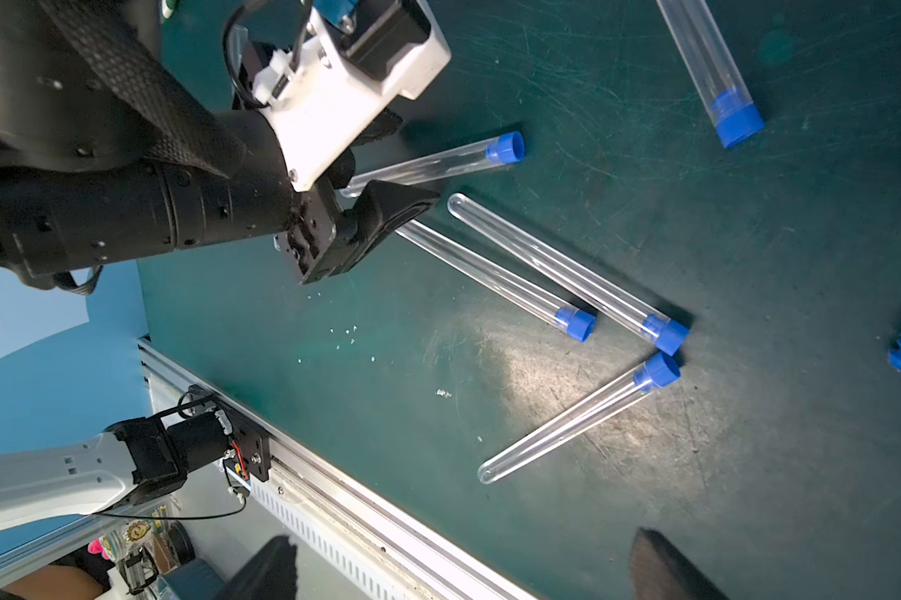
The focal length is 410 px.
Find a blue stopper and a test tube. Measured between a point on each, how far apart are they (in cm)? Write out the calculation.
Blue stopper: at (509, 148), depth ≈ 23.2 cm
Test tube: at (617, 303), depth ≈ 22.4 cm
Offset across the image ≈ 10.2 cm
Depth offset = 23.2 - 22.4 = 0.8 cm
Straight-line distance = √(offset across the image² + depth offset²) = √(10.2² + 0.8²) = 10.2 cm
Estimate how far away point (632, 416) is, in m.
0.24
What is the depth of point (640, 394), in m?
0.23
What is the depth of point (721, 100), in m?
0.17
